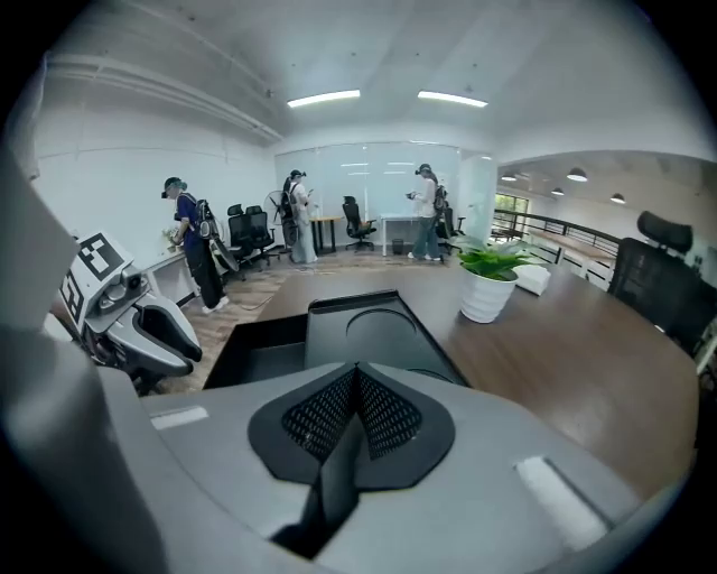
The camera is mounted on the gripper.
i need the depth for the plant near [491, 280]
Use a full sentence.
Looking through the camera, the plant near [491, 280] is about 0.23 meters away.
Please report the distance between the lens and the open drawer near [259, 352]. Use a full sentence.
The distance between the lens and the open drawer near [259, 352] is 0.24 meters.
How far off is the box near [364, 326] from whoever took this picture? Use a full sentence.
The distance from the camera to the box near [364, 326] is 0.20 meters.
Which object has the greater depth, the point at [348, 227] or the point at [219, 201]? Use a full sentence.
Between the point at [219, 201] and the point at [348, 227], the one that lies farther from the camera is the point at [348, 227].
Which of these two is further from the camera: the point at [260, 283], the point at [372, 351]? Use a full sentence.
Given the point at [260, 283] and the point at [372, 351], the farther one from the lens is the point at [260, 283].
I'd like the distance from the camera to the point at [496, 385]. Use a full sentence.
Along the camera's viewing axis, the point at [496, 385] is 0.17 meters out.
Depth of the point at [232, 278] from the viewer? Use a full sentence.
Along the camera's viewing axis, the point at [232, 278] is 2.49 meters out.
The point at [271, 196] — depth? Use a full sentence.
The point at [271, 196] appears at a camera distance of 3.38 meters.
